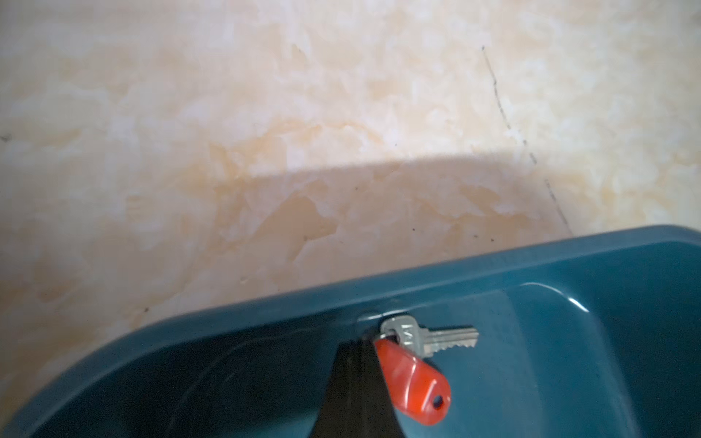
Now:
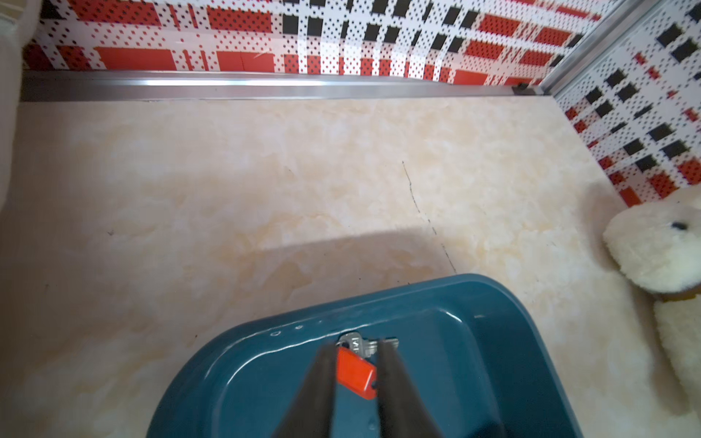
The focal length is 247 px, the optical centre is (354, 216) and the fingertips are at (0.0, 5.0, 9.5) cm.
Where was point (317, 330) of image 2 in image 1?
[343, 312]
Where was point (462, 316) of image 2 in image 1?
[583, 298]
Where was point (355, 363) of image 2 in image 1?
[407, 367]
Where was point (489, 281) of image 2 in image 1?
[692, 241]
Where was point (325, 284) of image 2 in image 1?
[357, 235]
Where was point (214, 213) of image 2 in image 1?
[177, 114]
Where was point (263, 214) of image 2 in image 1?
[256, 119]
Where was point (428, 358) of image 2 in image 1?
[524, 360]
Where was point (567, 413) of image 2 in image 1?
out of view
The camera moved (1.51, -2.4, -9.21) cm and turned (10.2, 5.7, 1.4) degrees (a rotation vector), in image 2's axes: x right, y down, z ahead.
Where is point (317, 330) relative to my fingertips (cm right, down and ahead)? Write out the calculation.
Same point in image 1: (343, 312)
Lens distortion: small, but non-square pixels can throw off triangulation
Depth ≈ 20.3 cm
Right of the camera ≈ -3.0 cm
Down from the camera ≈ 8.8 cm
From the fingertips = (right, down, depth) − fingertips = (-3.0, 8.8, 20.3) − (0.0, 5.0, 9.5) = (-3.0, 3.8, 10.8) cm
Would the fingertips close on that exact spot? no
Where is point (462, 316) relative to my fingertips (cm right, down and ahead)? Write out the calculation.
Same point in image 1: (583, 298)
Lens distortion: small
With the camera's turn undone = (583, 298) rotated by (-10.2, -5.7, -1.4) degrees = (558, 335)
Disparity in x = 558 − 462 = 96 px
Pixels from centre = 558 − 354 = 204 px
Depth = (focal length × move right − pixels from centre × move ahead) / disparity = (247 × 1.51 − 204 × (-9.21)) / 96 = (372.97 − (-1878.84)) / 96 = 2251.81 / 96 = 23.5 cm
Right of the camera ≈ 10.2 cm
Down from the camera ≈ 8.9 cm
From the fingertips = (right, down, depth) − fingertips = (10.2, 8.9, 23.5) − (0.0, 5.0, 9.5) = (10.2, 3.9, 14.0) cm
Would the fingertips close on that exact spot? no
